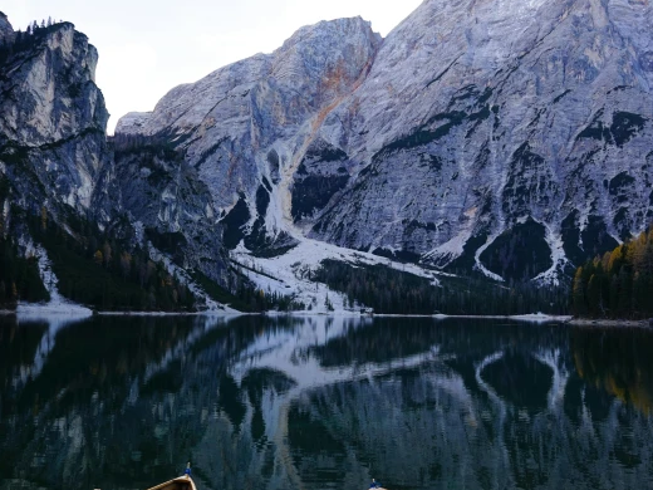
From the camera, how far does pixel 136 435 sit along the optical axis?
34.5 m

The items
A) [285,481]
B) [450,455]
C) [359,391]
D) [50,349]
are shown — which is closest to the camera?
[285,481]

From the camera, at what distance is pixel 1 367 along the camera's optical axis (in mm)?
56000

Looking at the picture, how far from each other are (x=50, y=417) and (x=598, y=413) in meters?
36.7

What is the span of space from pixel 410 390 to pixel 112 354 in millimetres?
37711

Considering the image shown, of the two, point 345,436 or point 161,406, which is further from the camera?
point 161,406

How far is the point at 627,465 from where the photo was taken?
3106 cm

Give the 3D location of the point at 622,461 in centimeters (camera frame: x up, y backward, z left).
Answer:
(-1096, -3177, -1487)

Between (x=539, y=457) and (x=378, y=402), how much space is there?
58.3 feet

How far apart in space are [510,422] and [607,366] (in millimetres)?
36251

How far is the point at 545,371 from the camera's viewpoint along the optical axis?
69344mm

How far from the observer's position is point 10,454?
28.8m

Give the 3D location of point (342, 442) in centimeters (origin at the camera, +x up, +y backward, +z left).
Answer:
(-1135, -3520, -86)

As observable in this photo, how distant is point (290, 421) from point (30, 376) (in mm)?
25699

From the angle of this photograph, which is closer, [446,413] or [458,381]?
[446,413]

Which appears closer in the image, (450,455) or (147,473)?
(147,473)

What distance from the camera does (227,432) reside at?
3710cm

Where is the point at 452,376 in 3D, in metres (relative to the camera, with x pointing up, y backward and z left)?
(-13.80, -65.02, -13.14)

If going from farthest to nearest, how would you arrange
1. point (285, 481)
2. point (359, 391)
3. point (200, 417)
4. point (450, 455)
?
point (359, 391) > point (200, 417) > point (450, 455) > point (285, 481)

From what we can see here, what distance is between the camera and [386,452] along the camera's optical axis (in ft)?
108

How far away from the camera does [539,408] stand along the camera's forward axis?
4609 centimetres

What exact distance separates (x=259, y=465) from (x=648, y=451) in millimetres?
20791

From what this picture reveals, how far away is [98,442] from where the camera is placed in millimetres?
32120
